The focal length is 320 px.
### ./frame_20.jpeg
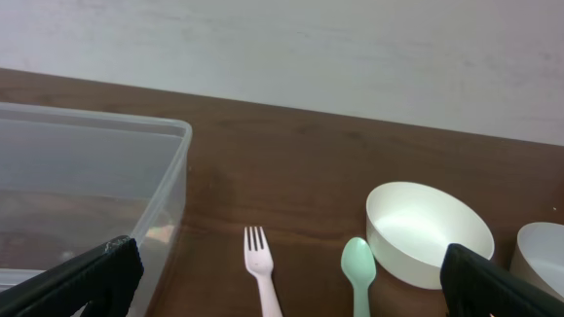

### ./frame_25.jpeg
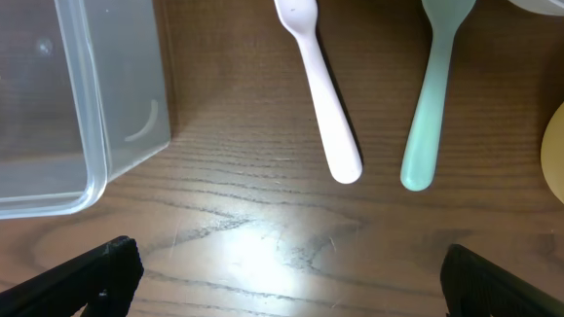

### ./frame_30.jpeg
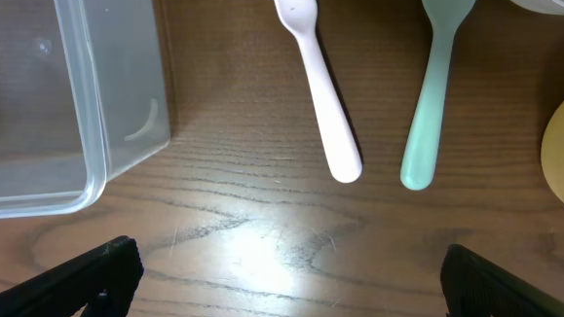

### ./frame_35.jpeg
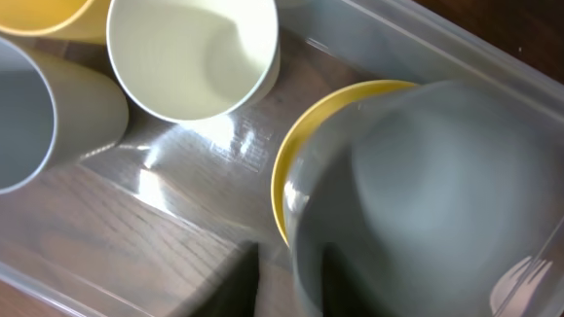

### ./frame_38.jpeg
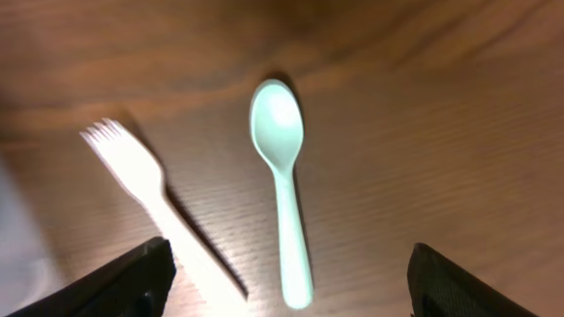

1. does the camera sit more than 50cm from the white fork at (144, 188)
no
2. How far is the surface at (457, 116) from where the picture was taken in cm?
21.2
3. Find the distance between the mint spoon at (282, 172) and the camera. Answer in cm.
20.9
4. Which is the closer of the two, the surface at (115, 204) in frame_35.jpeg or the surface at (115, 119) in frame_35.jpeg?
surface at (115, 119) in frame_35.jpeg
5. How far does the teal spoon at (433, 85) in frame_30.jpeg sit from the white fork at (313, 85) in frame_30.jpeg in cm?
7.8
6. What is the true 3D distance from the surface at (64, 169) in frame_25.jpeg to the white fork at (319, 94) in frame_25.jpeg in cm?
20.5
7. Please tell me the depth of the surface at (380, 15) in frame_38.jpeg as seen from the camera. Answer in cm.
19.7
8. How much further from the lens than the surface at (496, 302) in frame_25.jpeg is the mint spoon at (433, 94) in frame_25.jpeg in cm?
13.2
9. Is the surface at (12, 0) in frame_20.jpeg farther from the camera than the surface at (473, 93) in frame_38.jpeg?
yes
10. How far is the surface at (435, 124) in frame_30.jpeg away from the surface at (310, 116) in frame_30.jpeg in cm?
8.4
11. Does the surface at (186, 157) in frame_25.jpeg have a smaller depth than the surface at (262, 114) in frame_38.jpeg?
no
